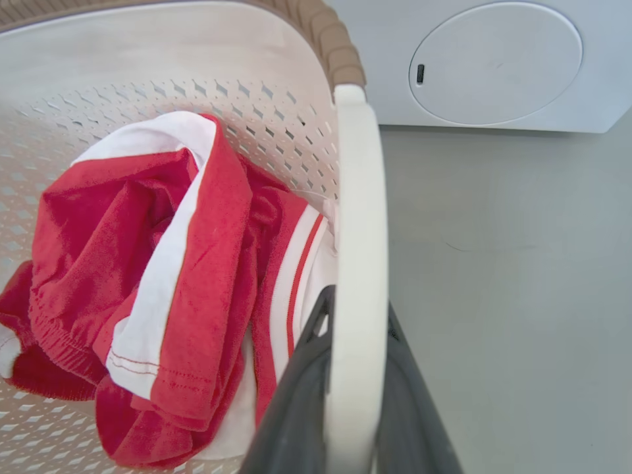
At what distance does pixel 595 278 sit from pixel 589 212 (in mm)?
44

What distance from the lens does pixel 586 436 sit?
17.5 cm

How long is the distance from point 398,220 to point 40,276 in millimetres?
211

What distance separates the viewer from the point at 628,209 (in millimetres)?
187

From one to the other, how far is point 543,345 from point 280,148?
201mm

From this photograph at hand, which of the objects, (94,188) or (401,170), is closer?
(94,188)

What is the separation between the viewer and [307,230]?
16.1cm

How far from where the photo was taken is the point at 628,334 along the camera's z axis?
177 mm

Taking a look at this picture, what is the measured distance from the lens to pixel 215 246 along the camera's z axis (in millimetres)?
145

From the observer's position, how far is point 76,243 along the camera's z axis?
17.1cm

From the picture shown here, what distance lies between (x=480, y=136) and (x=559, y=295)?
0.397ft

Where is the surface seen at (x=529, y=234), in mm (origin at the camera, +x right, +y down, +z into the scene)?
(144, -2, 205)

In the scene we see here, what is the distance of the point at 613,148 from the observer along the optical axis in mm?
195

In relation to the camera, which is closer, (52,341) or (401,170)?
(52,341)

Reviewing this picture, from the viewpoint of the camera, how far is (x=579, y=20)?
0.474 ft

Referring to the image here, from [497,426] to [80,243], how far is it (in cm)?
26.2

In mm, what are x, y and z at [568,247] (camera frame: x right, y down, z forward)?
(165, 7, 195)

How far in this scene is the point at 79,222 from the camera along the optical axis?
0.173 m

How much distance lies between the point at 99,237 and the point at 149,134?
0.184 feet

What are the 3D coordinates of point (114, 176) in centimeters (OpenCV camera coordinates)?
(-10.0, -3.0, 16.8)

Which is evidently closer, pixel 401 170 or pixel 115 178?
pixel 115 178
